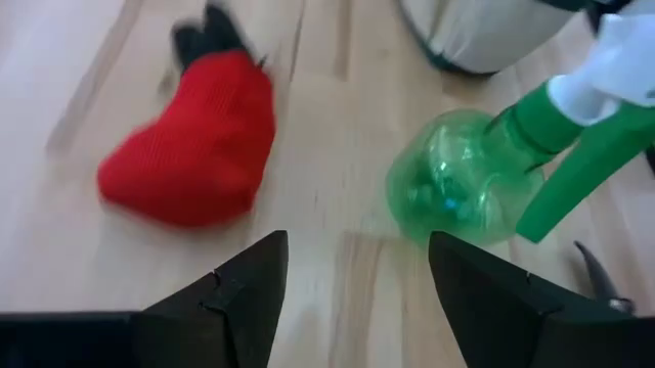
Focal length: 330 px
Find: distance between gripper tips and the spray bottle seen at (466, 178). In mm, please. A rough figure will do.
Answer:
100
